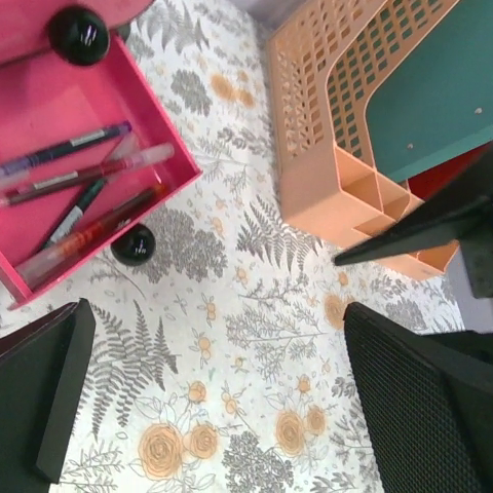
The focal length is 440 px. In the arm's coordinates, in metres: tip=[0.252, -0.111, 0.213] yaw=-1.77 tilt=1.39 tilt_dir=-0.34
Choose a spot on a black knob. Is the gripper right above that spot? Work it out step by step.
Black knob: at (135, 245)
Going straight down, the gripper lands at: (22, 388)
Error right in the picture ≈ 0.030 m
Error up in the picture ≈ 0.084 m
Picture right, in the arm's axes = (cos(yaw), sin(yaw)) = (cos(-1.77), sin(-1.77)) = (-0.198, -0.980)
Picture up, in the arm's axes = (-sin(yaw), cos(yaw)) = (0.980, -0.198)
Move = error right * picture right + error up * picture up = 0.030 * (-0.198, -0.980) + 0.084 * (0.980, -0.198) = (0.076, -0.046) m
Target = tip + move = (0.252, -0.111) + (0.076, -0.046) = (0.328, -0.157) m
Length of the move = sqrt(0.076^2 + (-0.046)^2) = 0.089 m
Lined up (within 0.02 m)? 0.089 >= 0.02, so no
